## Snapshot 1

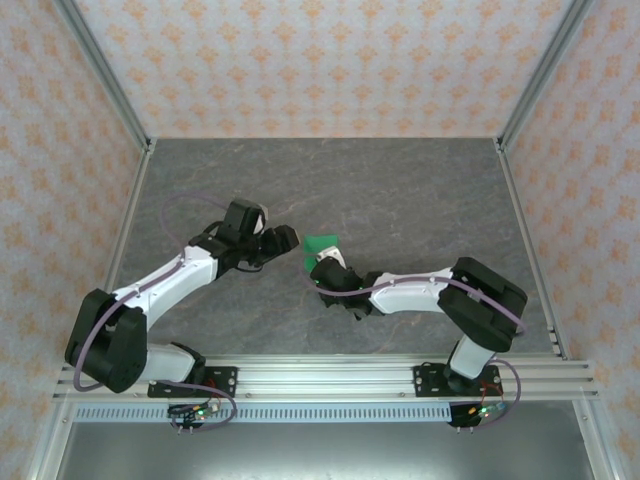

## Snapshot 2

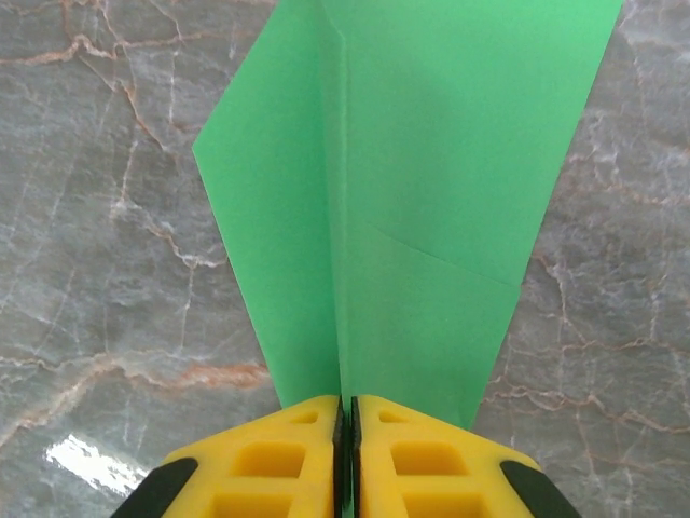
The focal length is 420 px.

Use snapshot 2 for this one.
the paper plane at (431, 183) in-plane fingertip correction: 0.02 metres right, 0.04 metres up.
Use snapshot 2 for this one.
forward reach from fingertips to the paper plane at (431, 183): 0.04 metres.
